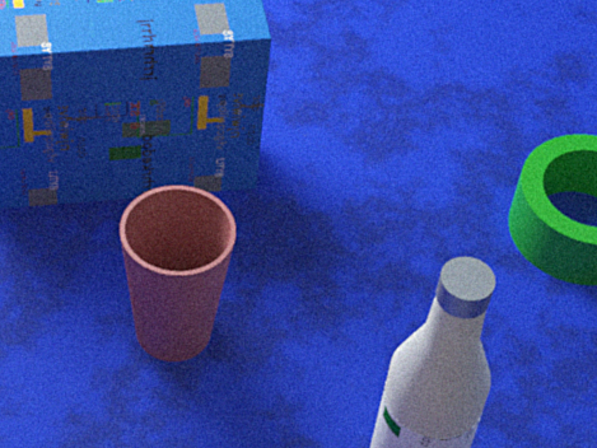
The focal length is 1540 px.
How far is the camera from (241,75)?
1.08 m

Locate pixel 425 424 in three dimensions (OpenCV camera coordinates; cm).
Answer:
(7.4, 11.7, 90.5)

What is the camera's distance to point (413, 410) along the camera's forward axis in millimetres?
901

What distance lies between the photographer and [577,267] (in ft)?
3.72

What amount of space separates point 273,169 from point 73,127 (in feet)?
0.58

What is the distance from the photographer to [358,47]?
1.29 metres

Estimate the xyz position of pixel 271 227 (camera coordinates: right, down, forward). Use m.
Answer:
(-0.020, 0.002, 1.156)

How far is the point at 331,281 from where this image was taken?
44.39 inches

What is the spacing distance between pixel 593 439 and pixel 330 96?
359 millimetres

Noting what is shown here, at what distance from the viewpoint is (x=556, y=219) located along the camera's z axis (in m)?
1.12

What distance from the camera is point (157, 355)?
42.00 inches

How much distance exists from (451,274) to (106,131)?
1.146ft

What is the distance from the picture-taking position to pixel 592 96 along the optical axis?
50.20 inches

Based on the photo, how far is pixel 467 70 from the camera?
128.2cm

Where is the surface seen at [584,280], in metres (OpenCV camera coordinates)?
(0.210, 0.042, 1.142)
